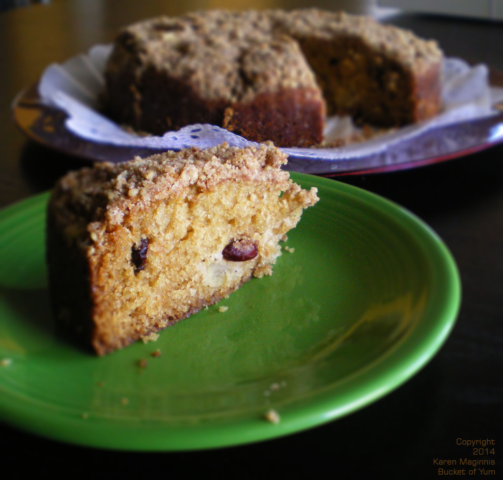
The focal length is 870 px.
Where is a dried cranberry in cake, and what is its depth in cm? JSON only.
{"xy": [239, 250], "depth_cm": 32.7}
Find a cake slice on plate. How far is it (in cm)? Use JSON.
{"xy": [163, 238], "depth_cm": 31.0}
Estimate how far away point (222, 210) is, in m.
0.316
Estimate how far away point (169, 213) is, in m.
0.306
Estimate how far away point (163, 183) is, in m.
0.295
